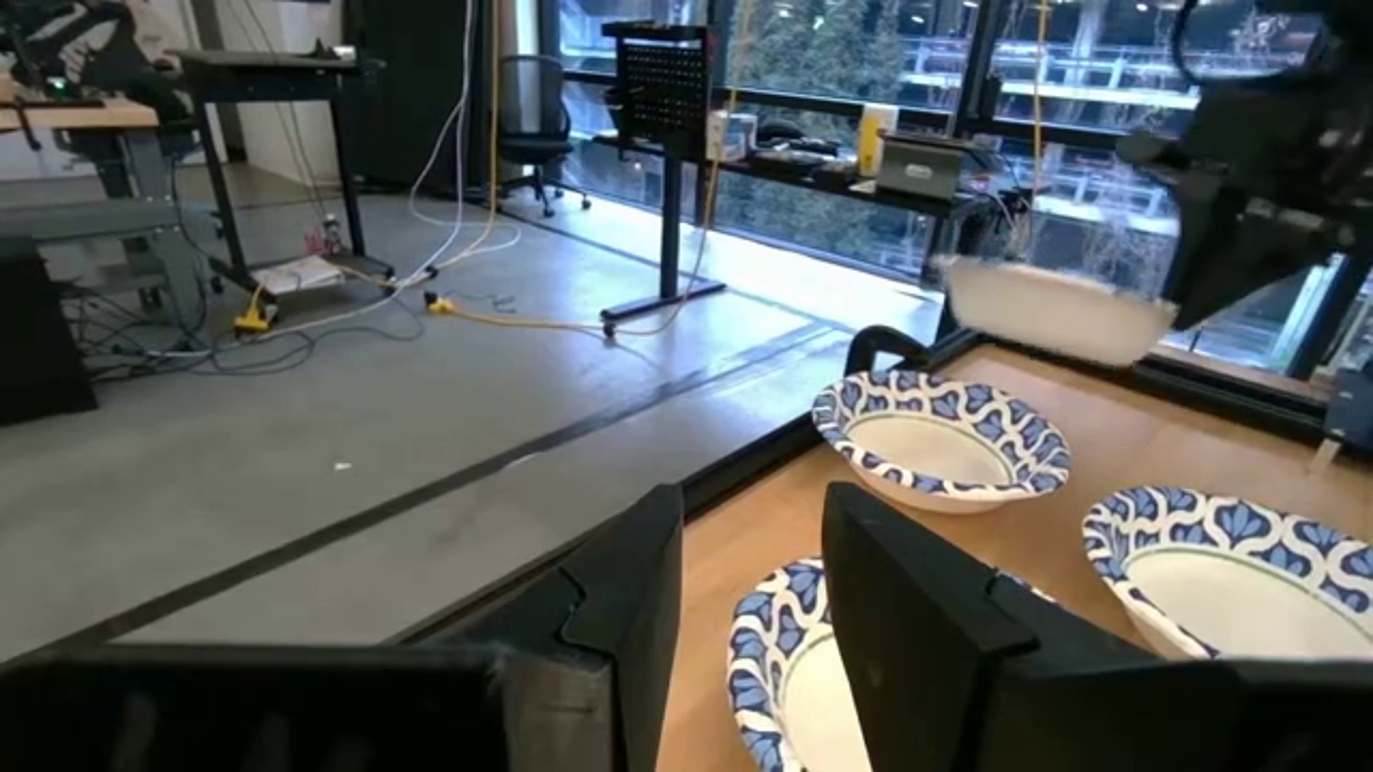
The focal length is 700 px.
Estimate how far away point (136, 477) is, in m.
1.82
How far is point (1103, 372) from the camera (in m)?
0.73
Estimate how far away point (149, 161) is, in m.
2.48
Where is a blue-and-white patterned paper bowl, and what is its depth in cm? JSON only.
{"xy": [955, 451], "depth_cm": 52.0}
